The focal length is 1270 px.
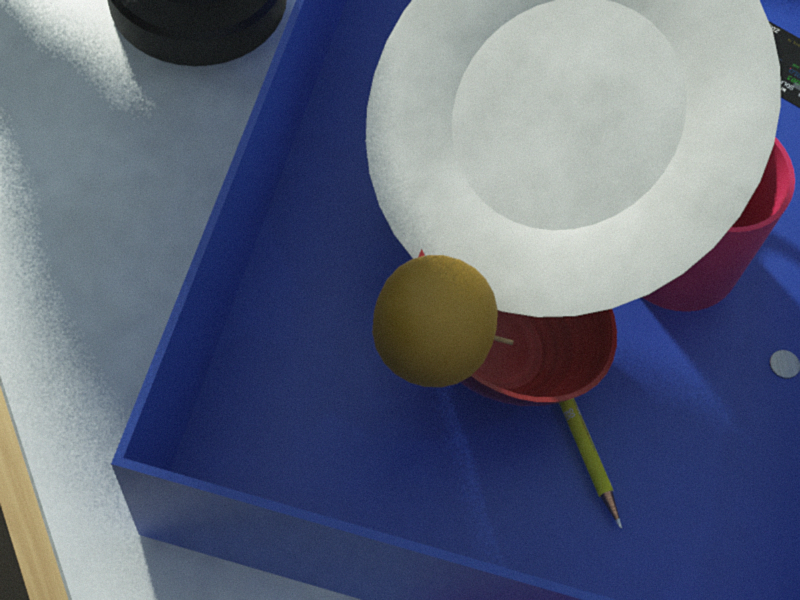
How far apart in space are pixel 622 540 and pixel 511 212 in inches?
7.79

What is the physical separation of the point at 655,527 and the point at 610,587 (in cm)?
4.6

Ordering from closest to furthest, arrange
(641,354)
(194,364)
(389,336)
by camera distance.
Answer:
(389,336)
(194,364)
(641,354)

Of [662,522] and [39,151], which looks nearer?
[662,522]

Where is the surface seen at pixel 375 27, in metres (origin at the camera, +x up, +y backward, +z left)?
(0.188, -0.878, 0.017)

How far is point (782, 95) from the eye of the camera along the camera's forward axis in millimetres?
877

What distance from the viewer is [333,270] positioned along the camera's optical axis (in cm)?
79.2

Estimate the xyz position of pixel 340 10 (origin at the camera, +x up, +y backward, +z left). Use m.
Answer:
(0.199, -0.873, 0.041)

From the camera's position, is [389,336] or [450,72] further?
[450,72]

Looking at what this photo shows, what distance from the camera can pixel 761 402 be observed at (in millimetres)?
772

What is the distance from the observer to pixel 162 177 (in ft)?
2.679

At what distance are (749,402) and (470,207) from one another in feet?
0.696

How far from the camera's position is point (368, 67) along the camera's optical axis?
2.831 ft

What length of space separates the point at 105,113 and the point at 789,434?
479 mm

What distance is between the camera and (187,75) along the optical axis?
33.60 inches

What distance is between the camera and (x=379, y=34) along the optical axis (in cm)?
87.6

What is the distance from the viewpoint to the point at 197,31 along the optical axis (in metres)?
0.827
